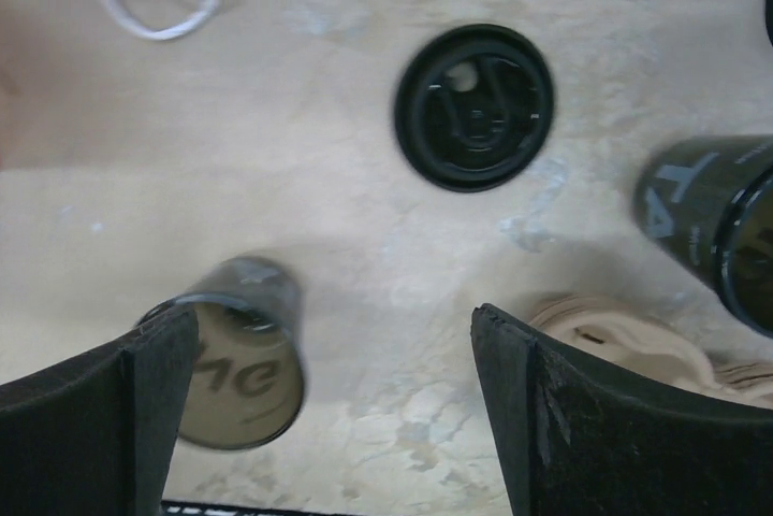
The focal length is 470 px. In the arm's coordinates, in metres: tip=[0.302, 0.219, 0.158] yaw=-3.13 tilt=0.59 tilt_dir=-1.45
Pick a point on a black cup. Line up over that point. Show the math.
Black cup: at (711, 187)
Spot straight below the gripper: (354, 216)
Gap right in the picture ≈ 0.159 m
Gap up in the picture ≈ 0.029 m
Picture right, in the arm's axes = (cos(yaw), sin(yaw)) = (cos(-3.13), sin(-3.13)) = (-1.000, -0.012)
Picture up, in the arm's axes = (-sin(yaw), cos(yaw)) = (0.012, -1.000)
Move = gap right × picture right + gap up × picture up = 0.159 × (-1.000, -0.012) + 0.029 × (0.012, -1.000) = (-0.159, -0.031) m
New position = tip + move = (0.302, 0.219) + (-0.159, -0.031) = (0.143, 0.188) m
Distance to move = √((-0.159)² + (-0.031)²) = 0.162 m
Lined up before the move (within 0.02 m)? 0.162 ≥ 0.02, so no
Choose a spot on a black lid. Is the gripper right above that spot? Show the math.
Black lid: at (473, 104)
Spot straight below the gripper: (354, 216)
Gap right in the picture ≈ 0.064 m
Gap up in the picture ≈ 0.065 m
Picture right, in the arm's axes = (cos(yaw), sin(yaw)) = (cos(-3.13), sin(-3.13)) = (-1.000, -0.012)
Picture up, in the arm's axes = (-sin(yaw), cos(yaw)) = (0.012, -1.000)
Move = gap right × picture right + gap up × picture up = 0.064 × (-1.000, -0.012) + 0.065 × (0.012, -1.000) = (-0.063, -0.066) m
New position = tip + move = (0.302, 0.219) + (-0.063, -0.066) = (0.239, 0.153) m
Distance to move = √((-0.063)² + (-0.066)²) = 0.091 m
Lined up (within 0.02 m)? 0.091 ≥ 0.02, so no
